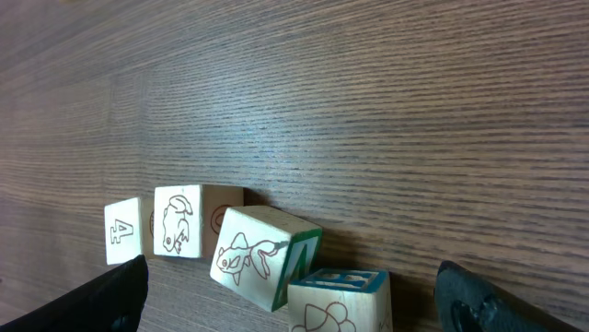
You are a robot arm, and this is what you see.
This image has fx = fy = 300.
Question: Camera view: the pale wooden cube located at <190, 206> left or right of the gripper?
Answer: Left, as far as I can tell.

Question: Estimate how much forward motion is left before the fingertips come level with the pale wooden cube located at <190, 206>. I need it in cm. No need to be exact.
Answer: Approx. 3 cm.

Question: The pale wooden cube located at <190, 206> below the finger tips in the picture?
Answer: No.

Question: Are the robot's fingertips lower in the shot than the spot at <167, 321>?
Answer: No.

